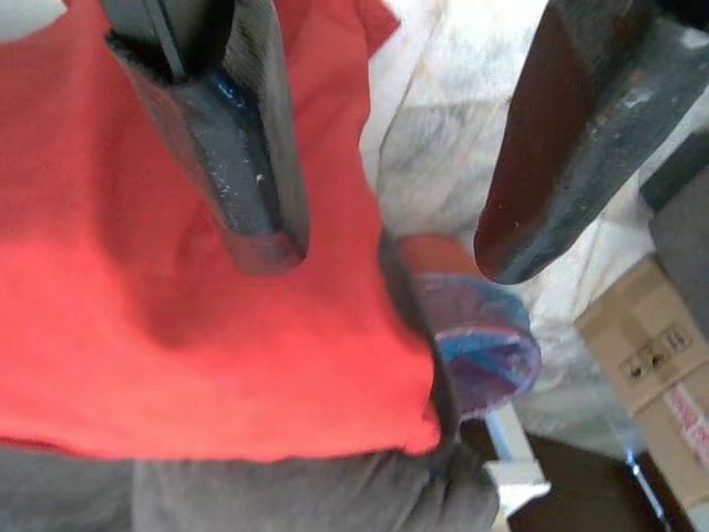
1. So how far away from us is the spot at pixel x=574, y=361 in this picture? Tell me briefly.
Roughly 46.3 inches from the viewpoint.
2. Please tell me the depth of the spot at pixel x=414, y=349 as seen from the camera. Answer in a sentence.
The spot at pixel x=414, y=349 sits about 9.7 inches away.
3. Please determine whether the spot at pixel x=522, y=82 is closer to the camera than the spot at pixel x=647, y=433.
yes
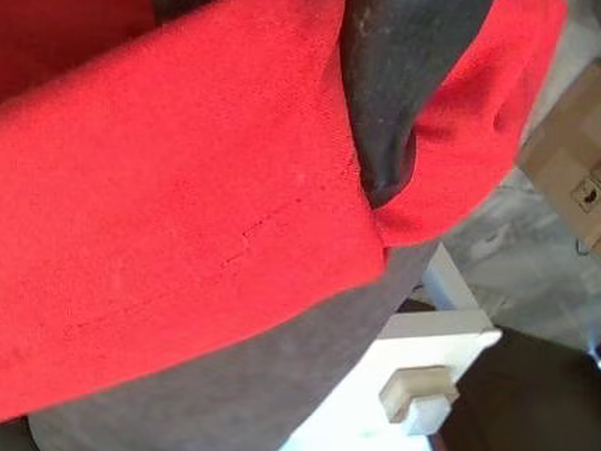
4. So how far away from us is the spot at pixel x=188, y=164 in this picture? Tell me briefly.
Roughly 2.4 inches from the viewpoint.
5. Please tell me the depth of the spot at pixel x=125, y=216 as seen from the camera. Answer in a sentence.
The spot at pixel x=125, y=216 sits about 2.5 inches away.
6. Please determine whether the spot at pixel x=196, y=448 is closer to the camera than the spot at pixel x=502, y=122.
no
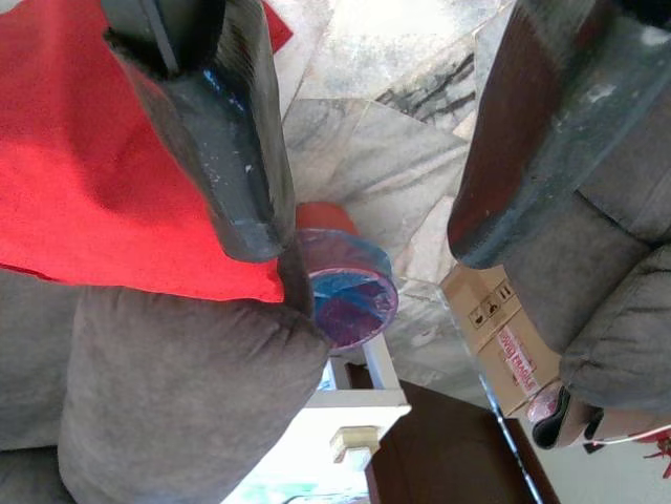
7. So how far away from us is the spot at pixel x=496, y=282 in this picture? Tell me briefly.
Roughly 41.6 inches from the viewpoint.
8. Please tell me the depth of the spot at pixel x=82, y=214 as seen from the camera. Answer in a sentence.
The spot at pixel x=82, y=214 sits about 12.1 inches away.
9. Please determine whether the spot at pixel x=188, y=275 is closer to the camera than the spot at pixel x=613, y=216.
yes
